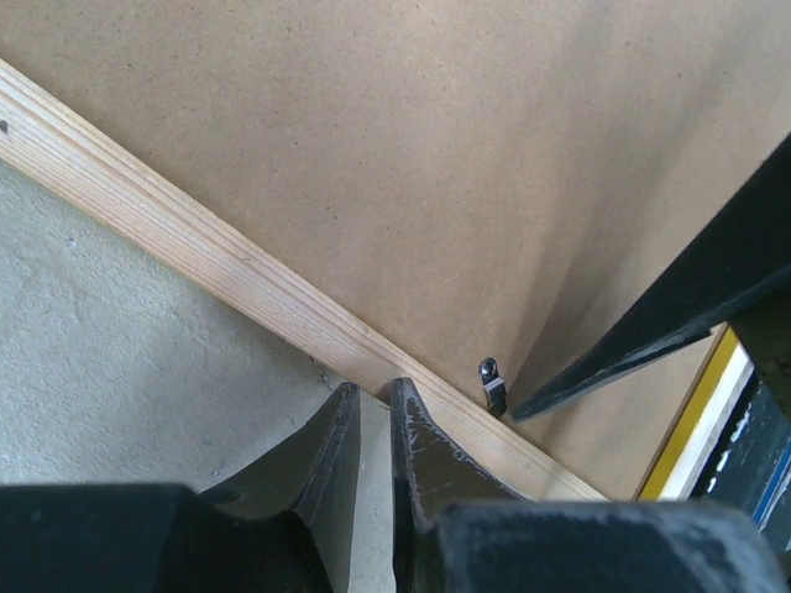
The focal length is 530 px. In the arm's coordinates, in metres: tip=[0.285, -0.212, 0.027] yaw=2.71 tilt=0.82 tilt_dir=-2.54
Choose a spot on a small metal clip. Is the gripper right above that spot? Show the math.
Small metal clip: pixel (493, 382)
Where the gripper would land: (354, 377)
Offset right in the picture ≈ 0.049 m
Offset up in the picture ≈ -0.007 m
Picture right, in the arm's axes = (cos(yaw), sin(yaw)) = (cos(2.71), sin(2.71)) = (-0.908, 0.418)
Picture up, in the arm's axes = (-sin(yaw), cos(yaw)) = (-0.418, -0.908)
Move = offset right × picture right + offset up × picture up = 0.049 × (-0.908, 0.418) + (-0.007) × (-0.418, -0.908) = (-0.042, 0.027) m
Goal = tip + move = (0.285, -0.212) + (-0.042, 0.027) = (0.243, -0.185) m
Length of the move = √((-0.042)² + 0.027²) = 0.050 m
Lined up (within 0.02 m)? 0.050 ≥ 0.02, so no
